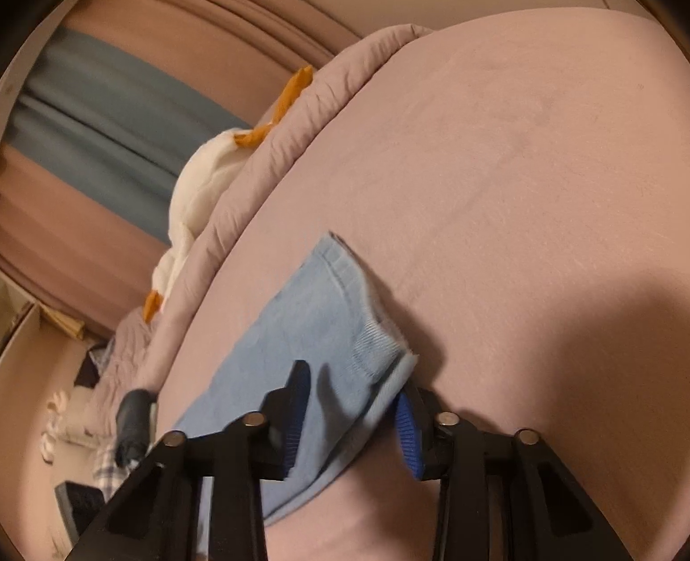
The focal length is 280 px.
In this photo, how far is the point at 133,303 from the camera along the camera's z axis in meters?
1.236

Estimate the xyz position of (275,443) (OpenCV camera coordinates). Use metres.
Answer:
(-0.020, 0.047, 0.067)

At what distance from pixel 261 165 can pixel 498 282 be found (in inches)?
20.46

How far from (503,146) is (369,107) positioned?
0.939ft

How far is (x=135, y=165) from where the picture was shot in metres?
0.956

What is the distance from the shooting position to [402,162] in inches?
9.40

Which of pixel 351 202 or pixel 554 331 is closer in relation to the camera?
pixel 554 331

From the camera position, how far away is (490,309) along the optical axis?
0.421 feet

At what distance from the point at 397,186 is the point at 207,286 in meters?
0.518

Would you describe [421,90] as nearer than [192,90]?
Yes

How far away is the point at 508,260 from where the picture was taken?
0.131 m

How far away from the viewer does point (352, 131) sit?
365mm

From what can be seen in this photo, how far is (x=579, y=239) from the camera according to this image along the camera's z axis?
10.3 cm

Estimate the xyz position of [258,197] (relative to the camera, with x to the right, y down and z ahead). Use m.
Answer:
(-0.174, -0.168, 0.517)

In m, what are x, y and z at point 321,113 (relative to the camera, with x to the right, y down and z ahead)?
(-0.046, -0.328, 0.465)

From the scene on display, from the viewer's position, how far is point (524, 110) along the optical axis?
0.153m

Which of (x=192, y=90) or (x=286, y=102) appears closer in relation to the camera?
(x=286, y=102)

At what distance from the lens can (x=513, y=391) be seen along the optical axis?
0.331 feet

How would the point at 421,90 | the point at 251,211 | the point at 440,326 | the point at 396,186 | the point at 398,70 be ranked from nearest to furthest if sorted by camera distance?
the point at 440,326 → the point at 396,186 → the point at 421,90 → the point at 398,70 → the point at 251,211

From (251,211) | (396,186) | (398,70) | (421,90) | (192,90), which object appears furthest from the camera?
(192,90)

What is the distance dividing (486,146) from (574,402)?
0.179m

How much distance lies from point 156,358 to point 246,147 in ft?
2.078

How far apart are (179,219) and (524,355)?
0.815 meters
